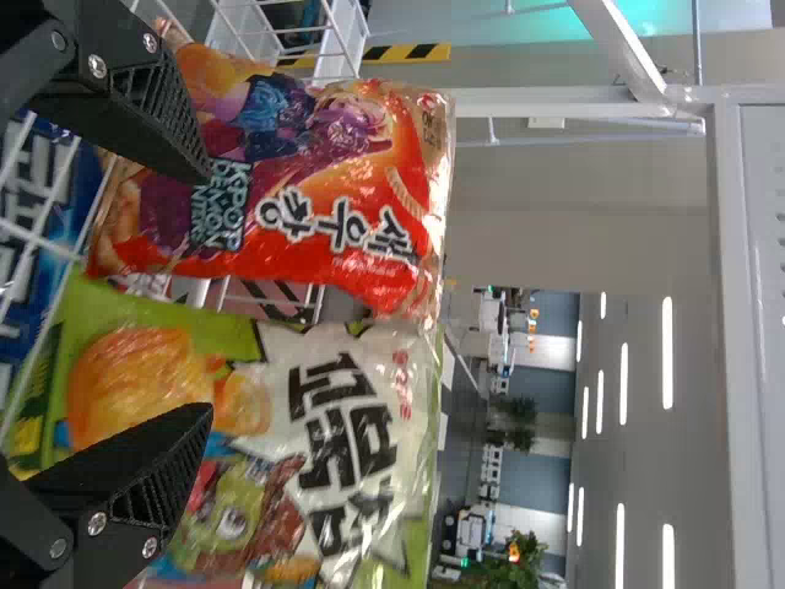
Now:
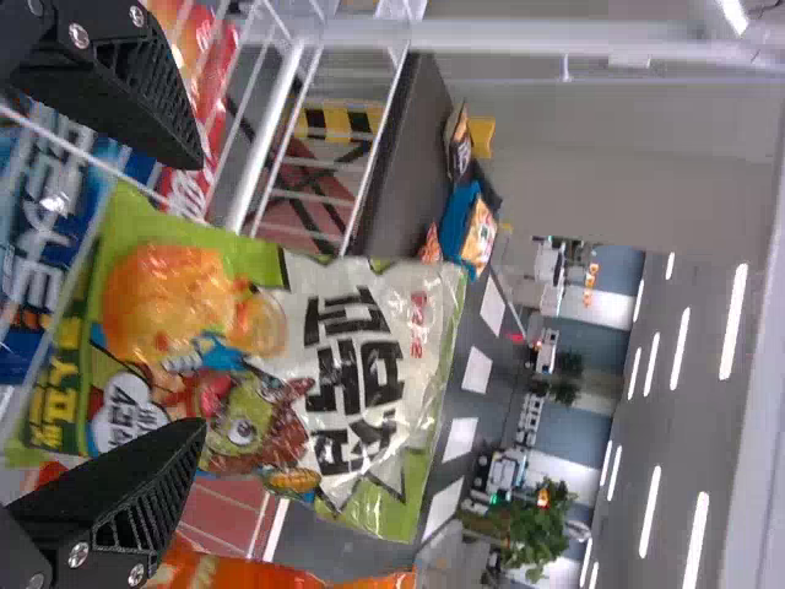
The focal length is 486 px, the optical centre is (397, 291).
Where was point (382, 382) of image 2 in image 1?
[374, 448]
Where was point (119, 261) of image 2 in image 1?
[83, 350]
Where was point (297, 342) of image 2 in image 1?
[283, 417]
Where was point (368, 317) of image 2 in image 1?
[352, 382]
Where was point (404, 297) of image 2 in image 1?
[385, 358]
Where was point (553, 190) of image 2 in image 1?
[491, 243]
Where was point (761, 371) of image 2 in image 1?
[735, 394]
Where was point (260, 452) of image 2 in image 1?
[252, 544]
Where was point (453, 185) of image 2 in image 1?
hidden
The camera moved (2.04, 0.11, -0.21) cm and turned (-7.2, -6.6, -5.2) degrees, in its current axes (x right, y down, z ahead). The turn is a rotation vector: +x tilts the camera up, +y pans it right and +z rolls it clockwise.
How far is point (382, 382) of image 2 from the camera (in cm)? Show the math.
Same point in image 1: (374, 448)
Lens distortion: small
With the camera's turn undone = (374, 448) rotated by (7.2, 6.6, 5.2) degrees = (419, 383)
Parallax in x = 419 - 382 = 37 px
Pixels from centre = 419 - 397 = 22 px
Depth = (focal length × move right - pixels from centre × move ahead) / parallax = (486 × 2.04 - 22 × (-0.21)) / 37 = (991.44 - (-4.62)) / 37 = 996.06 / 37 = 26.9 cm
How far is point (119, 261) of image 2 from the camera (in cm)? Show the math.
Same point in image 1: (83, 350)
Lens distortion: small
With the camera's turn undone = (83, 350) rotated by (7.2, 6.6, 5.2) degrees = (157, 263)
Parallax in x = 157 - 119 = 38 px
Pixels from centre = 157 - 397 = -240 px
Depth = (focal length × move right - pixels from centre × move ahead) / parallax = (486 × 2.04 - (-240) × (-0.21)) / 38 = (991.44 - 50.4) / 38 = 941.04 / 38 = 24.8 cm
